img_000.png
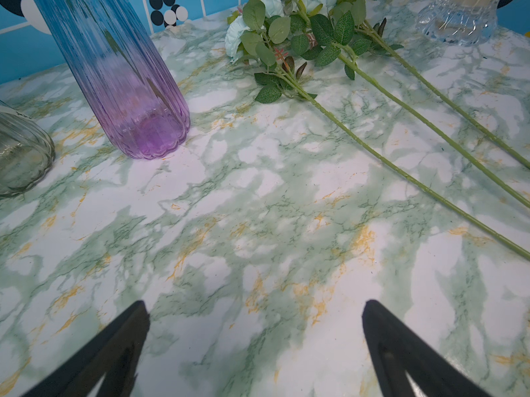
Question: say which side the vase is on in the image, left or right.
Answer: left

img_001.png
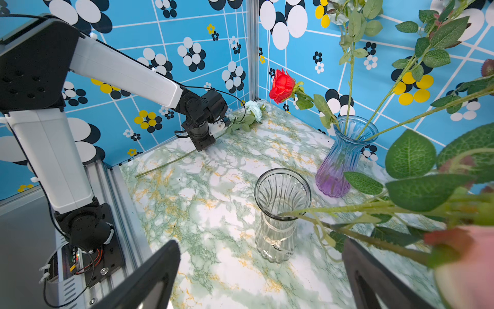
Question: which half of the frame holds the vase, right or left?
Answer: right

